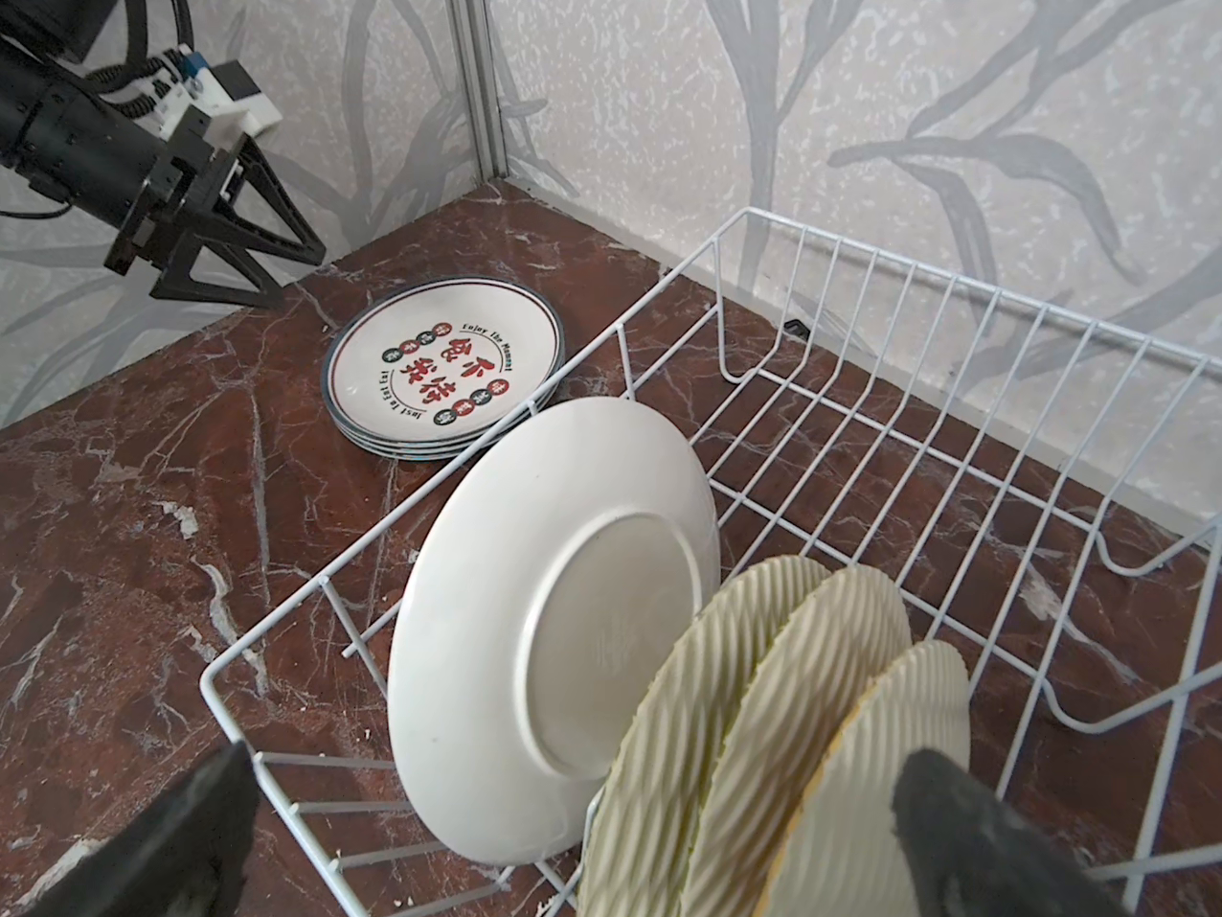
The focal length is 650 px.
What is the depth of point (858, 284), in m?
0.547
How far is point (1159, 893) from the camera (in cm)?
29.5
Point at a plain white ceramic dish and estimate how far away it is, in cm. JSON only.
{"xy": [561, 584], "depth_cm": 26.3}
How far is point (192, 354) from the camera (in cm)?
62.2
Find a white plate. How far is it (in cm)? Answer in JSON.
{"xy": [446, 356], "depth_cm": 56.0}
